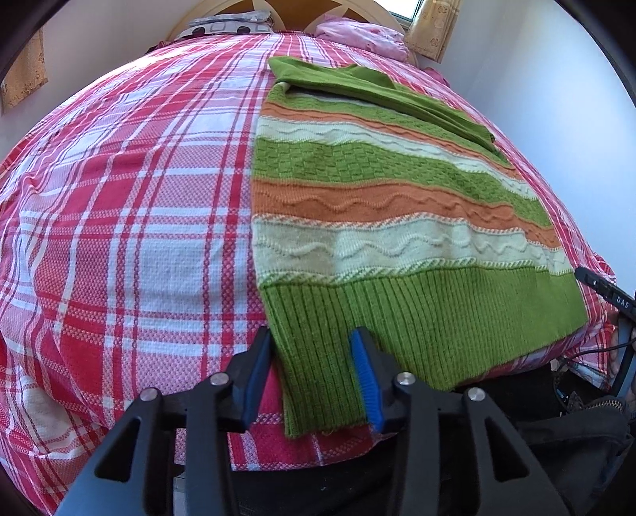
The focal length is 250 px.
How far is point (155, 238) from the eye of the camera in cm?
11.8

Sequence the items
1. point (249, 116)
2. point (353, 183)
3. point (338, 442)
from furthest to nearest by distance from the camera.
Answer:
point (249, 116) → point (353, 183) → point (338, 442)

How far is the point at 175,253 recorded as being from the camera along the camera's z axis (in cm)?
11.9

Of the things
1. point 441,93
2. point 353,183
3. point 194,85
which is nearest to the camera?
point 353,183

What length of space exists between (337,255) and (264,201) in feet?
0.172

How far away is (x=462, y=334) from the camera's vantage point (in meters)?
0.122

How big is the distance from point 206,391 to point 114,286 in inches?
3.68

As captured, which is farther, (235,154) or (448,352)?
(235,154)

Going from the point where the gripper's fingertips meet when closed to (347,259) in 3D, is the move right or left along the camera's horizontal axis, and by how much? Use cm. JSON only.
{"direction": "right", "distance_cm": 2.0}

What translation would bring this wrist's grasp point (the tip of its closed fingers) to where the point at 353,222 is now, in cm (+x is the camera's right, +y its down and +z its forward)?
(2.6, -6.4, 1.4)

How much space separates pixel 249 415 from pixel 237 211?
0.112 metres

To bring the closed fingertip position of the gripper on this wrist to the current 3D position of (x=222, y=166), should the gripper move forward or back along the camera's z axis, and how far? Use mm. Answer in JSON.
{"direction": "forward", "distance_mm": 22}

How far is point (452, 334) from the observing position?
0.121 m

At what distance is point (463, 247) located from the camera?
145mm

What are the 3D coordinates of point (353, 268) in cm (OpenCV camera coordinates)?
(2.3, -0.1, 12.9)

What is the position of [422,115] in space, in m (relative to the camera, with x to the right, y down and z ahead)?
(0.157, -0.217, 0.263)

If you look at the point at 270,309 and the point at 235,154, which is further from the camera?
the point at 235,154

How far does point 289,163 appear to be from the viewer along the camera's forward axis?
157 millimetres

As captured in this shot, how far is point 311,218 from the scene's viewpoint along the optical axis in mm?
139

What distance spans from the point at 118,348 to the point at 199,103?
261mm

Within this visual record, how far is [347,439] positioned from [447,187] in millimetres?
196

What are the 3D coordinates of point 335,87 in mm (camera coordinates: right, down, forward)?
(31, -230, 241)

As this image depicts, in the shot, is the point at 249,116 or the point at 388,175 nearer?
the point at 388,175

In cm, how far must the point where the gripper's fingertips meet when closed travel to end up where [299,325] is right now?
2.3

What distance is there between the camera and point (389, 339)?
0.376 ft

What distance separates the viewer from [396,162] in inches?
6.96
